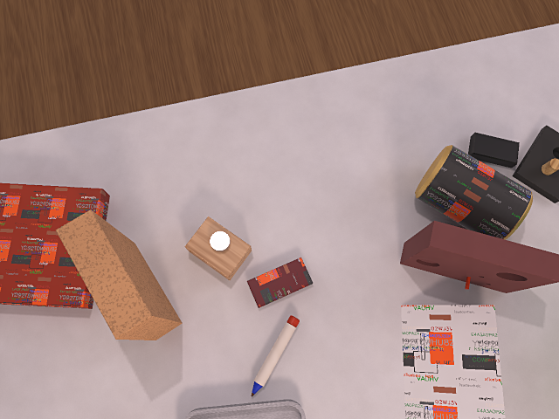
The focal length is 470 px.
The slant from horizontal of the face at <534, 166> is 0 deg.
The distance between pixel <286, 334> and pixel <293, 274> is 6.9 cm.
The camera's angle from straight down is 16 deg.
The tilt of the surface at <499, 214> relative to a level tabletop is 33 deg.
